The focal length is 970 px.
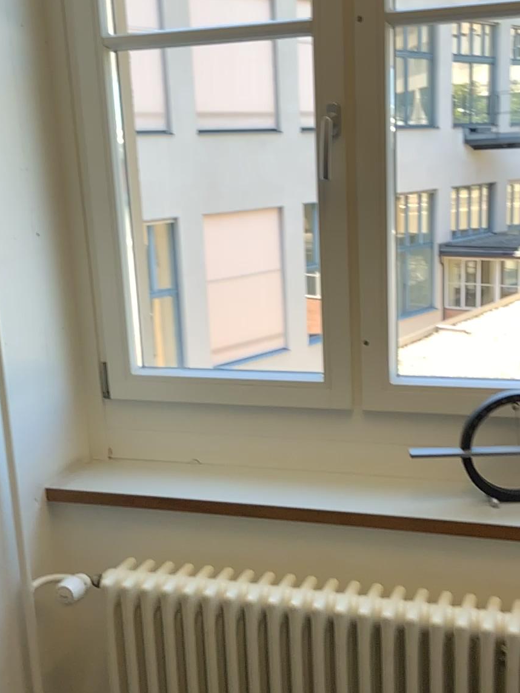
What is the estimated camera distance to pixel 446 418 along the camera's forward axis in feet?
6.81

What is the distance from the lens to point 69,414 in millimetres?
2289

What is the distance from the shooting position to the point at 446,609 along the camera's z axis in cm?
176

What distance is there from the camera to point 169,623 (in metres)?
1.99

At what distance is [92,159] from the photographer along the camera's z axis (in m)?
2.17

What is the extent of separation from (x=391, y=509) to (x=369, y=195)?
64cm

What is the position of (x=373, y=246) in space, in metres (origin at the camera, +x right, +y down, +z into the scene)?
(0.24, -0.21, 2.01)

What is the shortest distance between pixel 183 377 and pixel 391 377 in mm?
510

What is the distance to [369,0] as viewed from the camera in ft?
6.27

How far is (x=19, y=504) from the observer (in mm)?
2136

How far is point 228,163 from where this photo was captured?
4.95 m

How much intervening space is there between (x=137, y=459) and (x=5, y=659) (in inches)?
20.8

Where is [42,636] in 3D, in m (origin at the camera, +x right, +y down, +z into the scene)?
(-0.50, 0.67, 2.21)

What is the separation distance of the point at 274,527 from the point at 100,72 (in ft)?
3.45

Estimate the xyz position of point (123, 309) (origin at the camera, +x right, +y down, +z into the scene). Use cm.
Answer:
(-32, -9, 228)

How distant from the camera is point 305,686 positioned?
191 centimetres
